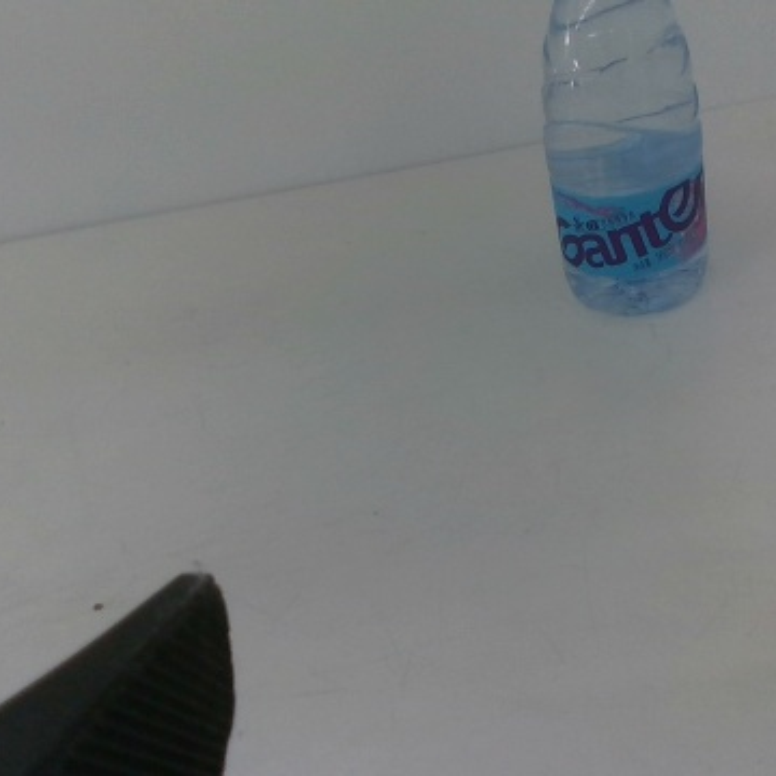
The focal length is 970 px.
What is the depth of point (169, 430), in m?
0.428
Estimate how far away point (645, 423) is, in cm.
37.6
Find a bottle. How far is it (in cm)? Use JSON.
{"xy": [619, 98], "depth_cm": 37.5}
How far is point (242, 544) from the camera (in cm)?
36.2
